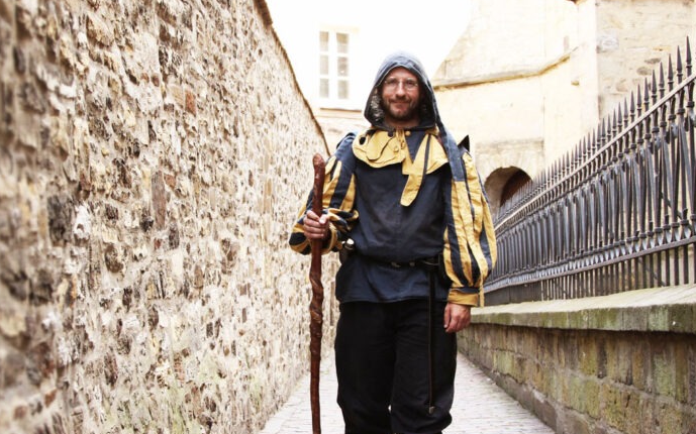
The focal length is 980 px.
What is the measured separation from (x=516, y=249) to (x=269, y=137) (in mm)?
2933

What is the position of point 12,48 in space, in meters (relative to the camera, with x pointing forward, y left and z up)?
(2.50, 0.86, 0.43)

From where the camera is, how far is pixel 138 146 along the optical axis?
3.96m

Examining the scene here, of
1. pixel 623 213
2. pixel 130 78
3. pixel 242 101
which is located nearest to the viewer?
pixel 130 78

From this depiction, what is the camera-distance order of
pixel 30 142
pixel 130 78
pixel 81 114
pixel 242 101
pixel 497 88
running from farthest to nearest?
pixel 497 88
pixel 242 101
pixel 130 78
pixel 81 114
pixel 30 142

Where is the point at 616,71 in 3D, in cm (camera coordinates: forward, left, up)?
(1674, -447, 243)

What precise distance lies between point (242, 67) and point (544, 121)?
17.3 meters

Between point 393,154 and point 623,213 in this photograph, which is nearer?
point 393,154

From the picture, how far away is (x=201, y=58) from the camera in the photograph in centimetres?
538

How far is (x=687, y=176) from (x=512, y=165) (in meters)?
19.8

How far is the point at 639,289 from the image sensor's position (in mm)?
4939

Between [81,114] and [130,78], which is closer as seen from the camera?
[81,114]

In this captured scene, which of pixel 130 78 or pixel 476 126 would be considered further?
pixel 476 126

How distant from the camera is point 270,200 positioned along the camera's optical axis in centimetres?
834

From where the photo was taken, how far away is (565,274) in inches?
274

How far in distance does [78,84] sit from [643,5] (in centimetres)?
1494

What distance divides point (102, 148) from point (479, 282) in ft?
5.33

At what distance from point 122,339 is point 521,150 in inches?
820

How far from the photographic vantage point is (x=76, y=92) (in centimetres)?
312

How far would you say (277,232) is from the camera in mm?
8805

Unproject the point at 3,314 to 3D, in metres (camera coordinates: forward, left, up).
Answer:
(2.38, 0.85, -0.24)

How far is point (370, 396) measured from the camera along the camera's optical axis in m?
4.16

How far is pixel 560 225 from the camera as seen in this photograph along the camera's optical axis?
7.24 meters
